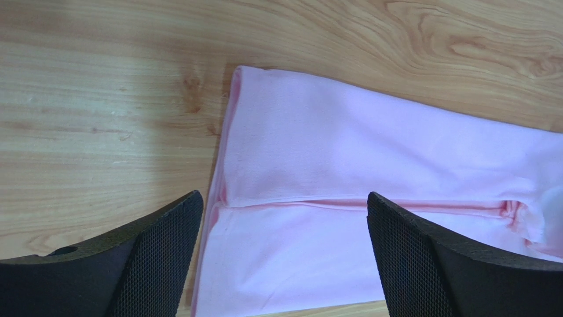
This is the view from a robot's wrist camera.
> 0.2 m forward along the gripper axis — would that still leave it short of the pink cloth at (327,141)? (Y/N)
N
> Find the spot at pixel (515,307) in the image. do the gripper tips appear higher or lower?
higher
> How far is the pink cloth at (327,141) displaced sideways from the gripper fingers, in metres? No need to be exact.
right 0.04
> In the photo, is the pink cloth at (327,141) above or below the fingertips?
above
